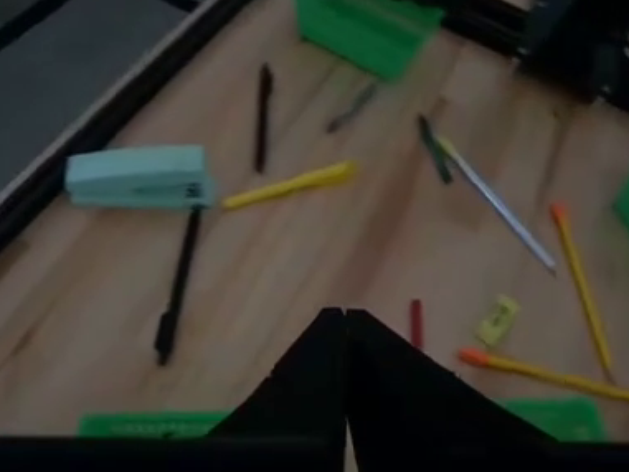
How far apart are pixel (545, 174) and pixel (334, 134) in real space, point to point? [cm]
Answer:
23 cm
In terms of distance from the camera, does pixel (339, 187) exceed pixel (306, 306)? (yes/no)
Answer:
yes
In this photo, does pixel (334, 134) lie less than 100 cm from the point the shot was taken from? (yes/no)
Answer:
yes
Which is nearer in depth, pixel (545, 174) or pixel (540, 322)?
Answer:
pixel (540, 322)
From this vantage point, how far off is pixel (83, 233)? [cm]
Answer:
44 cm
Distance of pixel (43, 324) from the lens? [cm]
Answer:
40 cm
